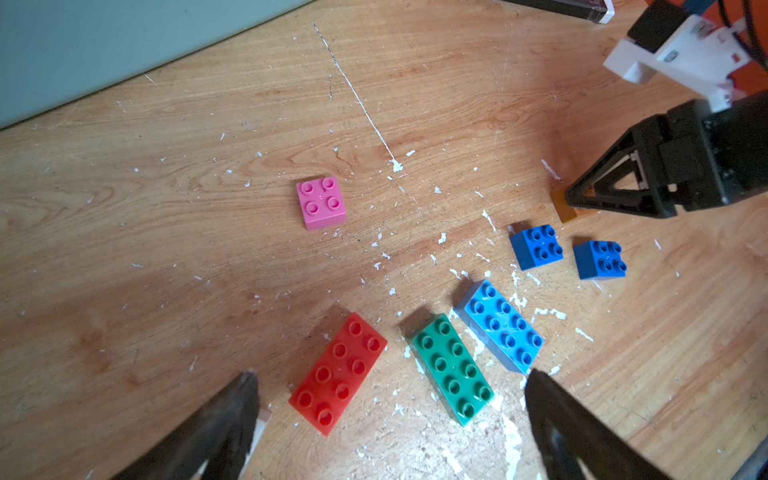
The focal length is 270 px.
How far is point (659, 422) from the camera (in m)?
0.233
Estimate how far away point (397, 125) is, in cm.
26.9
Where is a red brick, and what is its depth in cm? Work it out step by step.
Pixel: (339, 375)
Opposite edges: (318, 359), (359, 387)
Size in the image = √((359 − 318)² + (387 − 359)²) = 50 px
Actual size ≈ 3.2 cm
Distance from the camera = focal length × actual size / size in the image = 270 × 3.2 / 50 = 17.3 cm
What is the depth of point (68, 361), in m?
0.163
